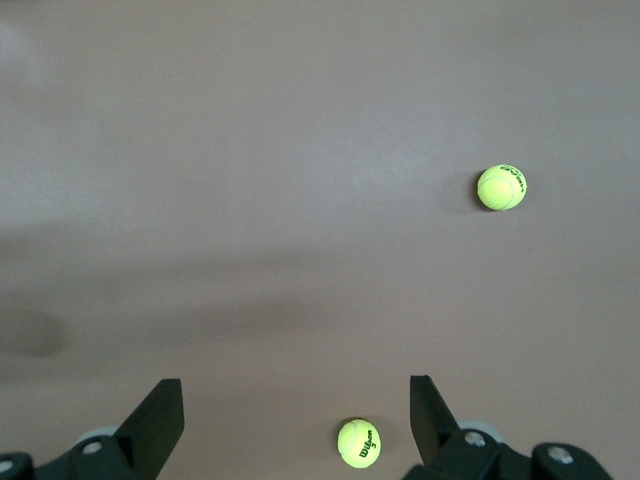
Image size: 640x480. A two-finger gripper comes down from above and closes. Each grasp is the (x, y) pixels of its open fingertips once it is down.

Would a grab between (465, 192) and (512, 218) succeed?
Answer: No

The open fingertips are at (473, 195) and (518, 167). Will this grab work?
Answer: Yes

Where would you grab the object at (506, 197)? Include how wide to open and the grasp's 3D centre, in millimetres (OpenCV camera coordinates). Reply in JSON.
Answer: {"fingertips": [[498, 159], [498, 215]], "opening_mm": 84, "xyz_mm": [264, -81, 578]}

